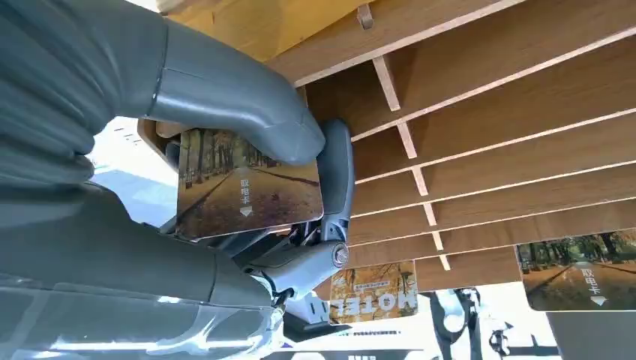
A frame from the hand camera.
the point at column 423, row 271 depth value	0.224 meters
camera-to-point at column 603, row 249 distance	0.164 meters
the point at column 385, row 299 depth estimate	0.191 meters
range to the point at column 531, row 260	0.175 meters
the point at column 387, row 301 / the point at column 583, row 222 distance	0.115 meters
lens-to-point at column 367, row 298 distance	0.198 meters
